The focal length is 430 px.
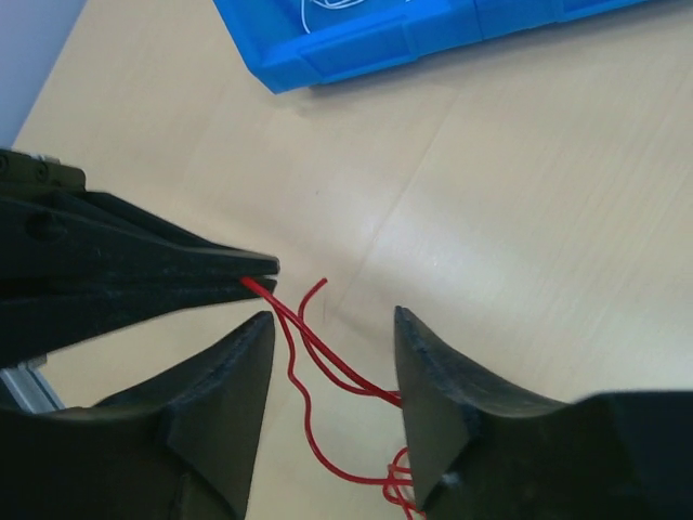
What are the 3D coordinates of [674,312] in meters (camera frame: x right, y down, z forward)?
(0.160, 0.024, 0.207)

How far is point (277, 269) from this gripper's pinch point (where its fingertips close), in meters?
0.036

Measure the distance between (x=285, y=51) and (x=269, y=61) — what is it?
0.044 ft

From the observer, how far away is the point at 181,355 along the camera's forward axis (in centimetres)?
34.4

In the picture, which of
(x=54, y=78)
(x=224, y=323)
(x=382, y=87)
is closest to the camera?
(x=382, y=87)

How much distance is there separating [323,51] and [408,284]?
0.519ft

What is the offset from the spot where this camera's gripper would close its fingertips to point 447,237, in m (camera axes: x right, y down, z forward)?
(0.066, -0.035, 0.116)

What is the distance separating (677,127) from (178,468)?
272mm

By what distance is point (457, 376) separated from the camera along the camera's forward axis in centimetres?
8.6

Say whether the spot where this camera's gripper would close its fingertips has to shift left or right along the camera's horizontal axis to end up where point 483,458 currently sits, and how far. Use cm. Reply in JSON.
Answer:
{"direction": "right", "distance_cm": 2.2}

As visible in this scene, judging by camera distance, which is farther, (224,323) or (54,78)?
(54,78)

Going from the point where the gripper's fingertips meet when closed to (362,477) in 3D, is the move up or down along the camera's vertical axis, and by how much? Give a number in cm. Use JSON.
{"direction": "down", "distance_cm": 11.2}

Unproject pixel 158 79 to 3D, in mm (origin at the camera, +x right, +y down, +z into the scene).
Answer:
(-192, -185, 428)

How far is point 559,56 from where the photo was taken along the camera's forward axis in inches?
10.04

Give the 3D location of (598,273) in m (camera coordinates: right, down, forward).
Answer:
(0.132, 0.006, 0.225)

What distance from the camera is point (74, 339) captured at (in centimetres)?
12.4

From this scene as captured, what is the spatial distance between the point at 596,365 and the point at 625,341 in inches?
0.73

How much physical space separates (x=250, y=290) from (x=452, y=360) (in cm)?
9.1

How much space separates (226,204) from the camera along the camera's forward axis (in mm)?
353

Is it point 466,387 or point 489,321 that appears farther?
point 489,321

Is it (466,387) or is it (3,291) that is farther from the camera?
(3,291)

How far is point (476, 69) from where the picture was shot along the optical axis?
10.91 inches

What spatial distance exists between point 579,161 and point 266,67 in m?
0.206

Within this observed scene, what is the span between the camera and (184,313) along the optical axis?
1.151 ft

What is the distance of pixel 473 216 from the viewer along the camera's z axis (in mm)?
260

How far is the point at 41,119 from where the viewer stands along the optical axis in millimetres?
520

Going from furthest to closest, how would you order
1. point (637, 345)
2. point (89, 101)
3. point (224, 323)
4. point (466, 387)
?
point (89, 101), point (224, 323), point (637, 345), point (466, 387)
